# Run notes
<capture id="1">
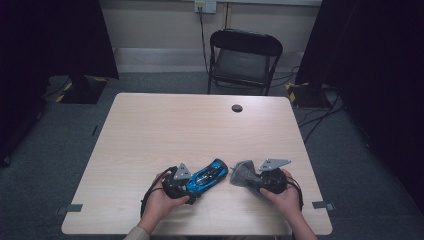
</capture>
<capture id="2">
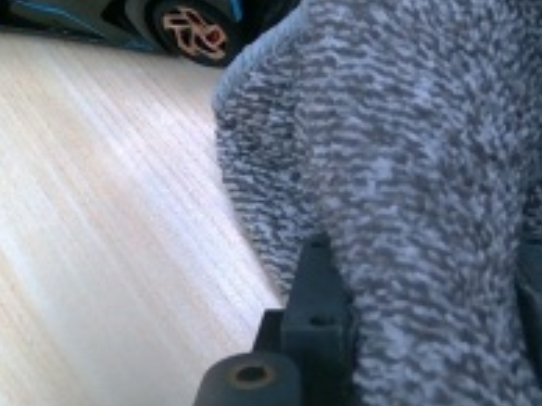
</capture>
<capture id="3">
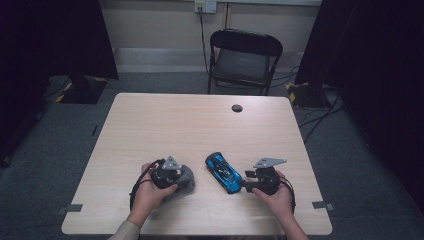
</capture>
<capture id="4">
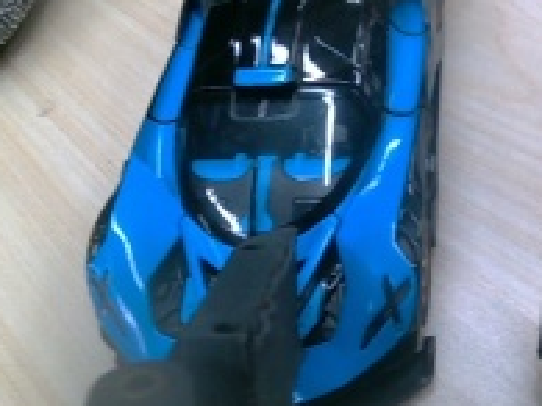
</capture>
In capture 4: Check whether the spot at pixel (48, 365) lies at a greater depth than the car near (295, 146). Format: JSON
{"result": true}
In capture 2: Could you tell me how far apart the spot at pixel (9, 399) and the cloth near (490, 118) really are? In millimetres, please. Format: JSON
{"result_mm": 107}
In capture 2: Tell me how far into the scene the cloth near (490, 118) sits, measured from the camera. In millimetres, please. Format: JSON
{"result_mm": 82}
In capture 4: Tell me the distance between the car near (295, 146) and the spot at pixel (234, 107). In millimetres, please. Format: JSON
{"result_mm": 17}
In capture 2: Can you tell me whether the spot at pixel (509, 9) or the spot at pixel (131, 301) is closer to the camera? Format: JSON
{"result": "spot at pixel (509, 9)"}
